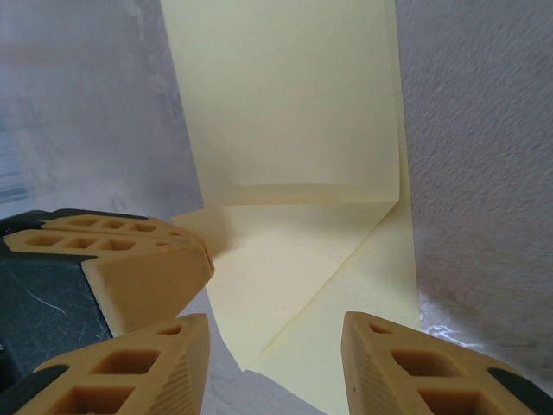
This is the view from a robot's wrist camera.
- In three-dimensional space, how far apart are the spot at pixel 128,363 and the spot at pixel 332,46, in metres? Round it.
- They're about 0.10 m apart.
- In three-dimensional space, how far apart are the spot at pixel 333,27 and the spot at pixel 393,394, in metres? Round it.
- They're about 0.09 m apart.
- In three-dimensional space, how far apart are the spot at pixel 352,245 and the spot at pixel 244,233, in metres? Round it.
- They're about 0.06 m apart.
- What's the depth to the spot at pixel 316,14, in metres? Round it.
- Looks like 0.10 m.
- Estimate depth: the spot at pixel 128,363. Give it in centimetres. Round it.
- Roughly 7 cm from the viewpoint.
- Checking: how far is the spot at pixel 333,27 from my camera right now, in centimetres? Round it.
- The spot at pixel 333,27 sits about 9 cm away.
